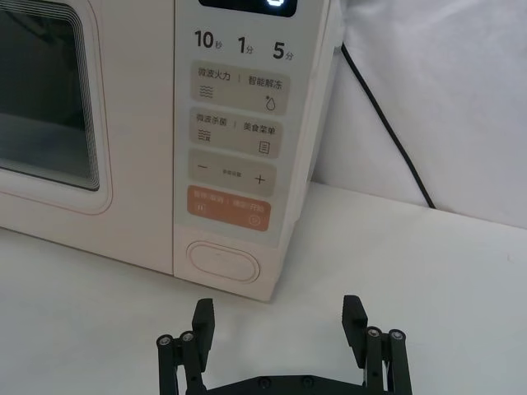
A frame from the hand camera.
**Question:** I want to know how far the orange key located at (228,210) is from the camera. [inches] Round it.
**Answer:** 9 inches.

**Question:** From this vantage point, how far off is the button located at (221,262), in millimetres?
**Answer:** 243 millimetres.

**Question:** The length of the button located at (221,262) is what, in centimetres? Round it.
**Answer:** 6 centimetres.

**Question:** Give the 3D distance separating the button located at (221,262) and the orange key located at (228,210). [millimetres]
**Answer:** 45 millimetres.

